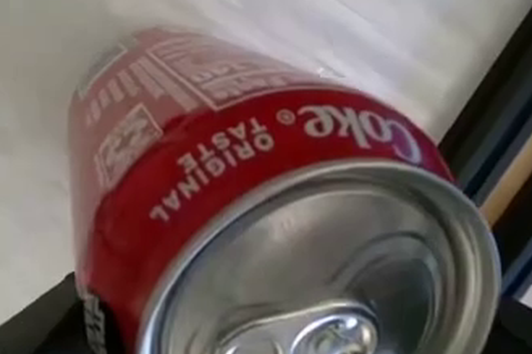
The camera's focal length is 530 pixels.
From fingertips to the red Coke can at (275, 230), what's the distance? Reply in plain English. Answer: The gap is 42 mm.
